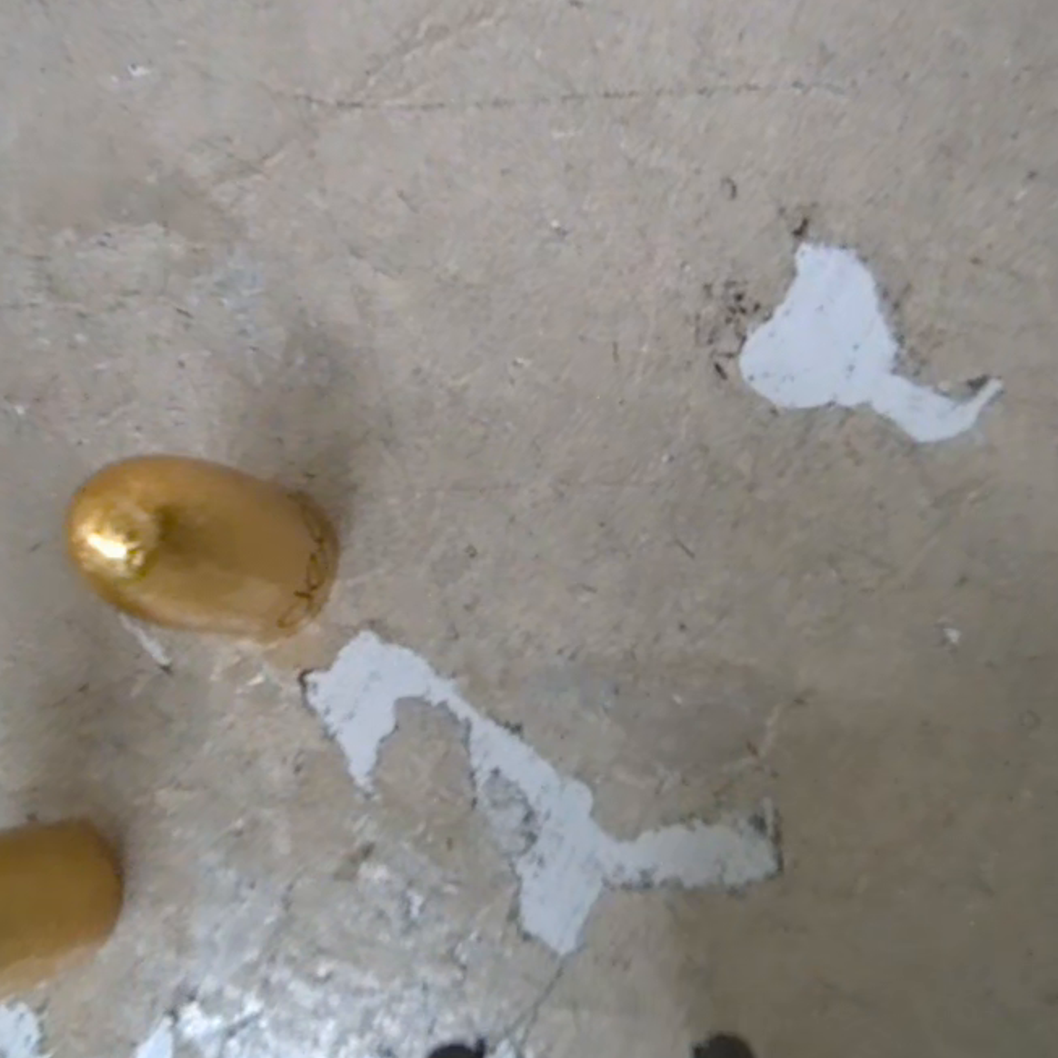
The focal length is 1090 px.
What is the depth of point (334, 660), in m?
0.14
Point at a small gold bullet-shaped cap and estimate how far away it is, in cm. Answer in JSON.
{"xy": [208, 550], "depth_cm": 11.7}
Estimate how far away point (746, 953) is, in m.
0.13
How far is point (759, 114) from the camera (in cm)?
14.6
